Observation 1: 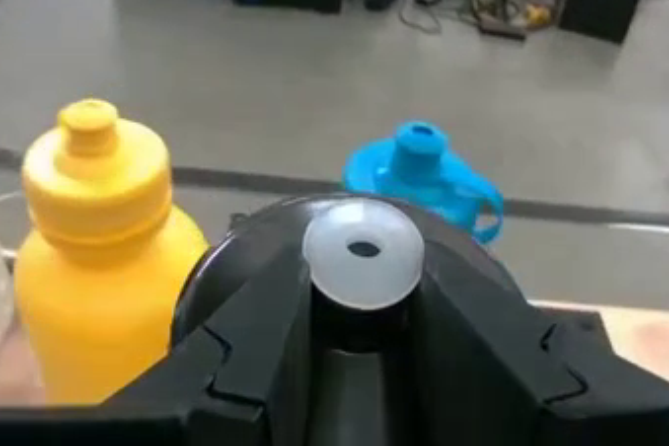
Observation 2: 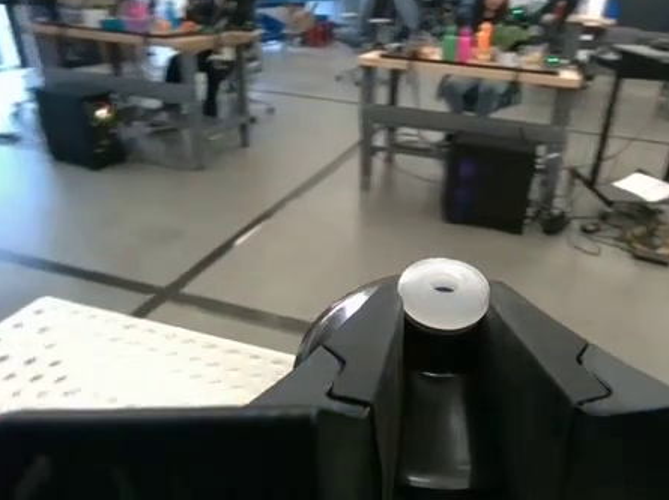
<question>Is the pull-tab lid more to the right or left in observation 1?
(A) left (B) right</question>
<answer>A</answer>
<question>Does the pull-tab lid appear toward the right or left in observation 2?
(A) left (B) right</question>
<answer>B</answer>
